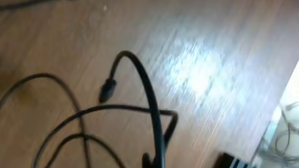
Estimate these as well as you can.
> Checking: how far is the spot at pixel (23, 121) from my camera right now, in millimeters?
The spot at pixel (23, 121) sits about 247 mm away.
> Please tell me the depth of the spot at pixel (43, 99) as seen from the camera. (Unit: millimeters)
Roughly 254 mm from the viewpoint.
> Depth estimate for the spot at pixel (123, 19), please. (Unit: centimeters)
That's 28.5 cm.
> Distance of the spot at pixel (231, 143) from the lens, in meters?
Around 0.374 m.
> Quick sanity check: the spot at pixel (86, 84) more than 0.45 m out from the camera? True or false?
False
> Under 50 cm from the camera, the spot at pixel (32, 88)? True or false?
True
